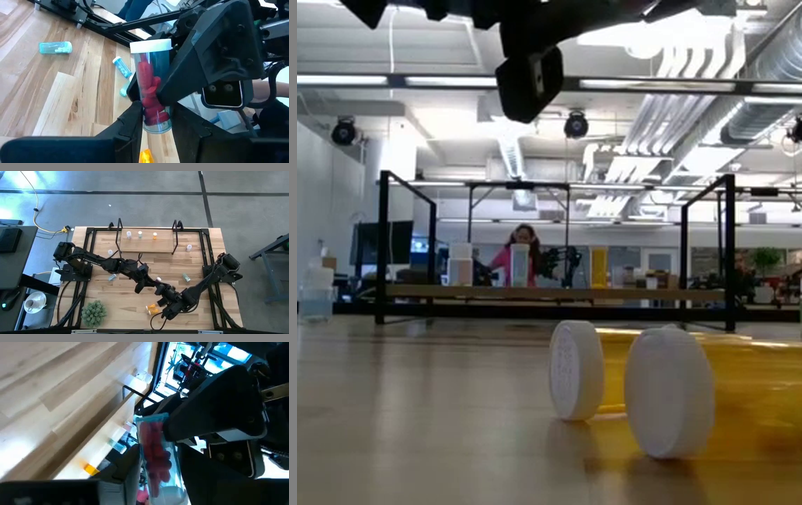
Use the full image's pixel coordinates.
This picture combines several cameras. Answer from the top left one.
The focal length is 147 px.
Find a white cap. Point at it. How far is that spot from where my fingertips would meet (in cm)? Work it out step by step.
Where the fingertips would meet: at (159, 108), depth: about 11.0 cm
White cap: at (150, 45), depth: about 9.3 cm
Ahead = object depth - fingertip depth = 9.3 - 11.0 = -1.7 cm
Right of the fingertips: about -0.7 cm
Down from the fingertips: about -4.3 cm
Straight-line distance = sqrt(ahead^2 + right^2 + down^2) = sqrt((-1.7)^2 + (-0.7)^2 + (-4.3)^2) = 4.7 cm
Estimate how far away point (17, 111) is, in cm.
23.0
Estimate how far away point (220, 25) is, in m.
0.103
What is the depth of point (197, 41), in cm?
9.4
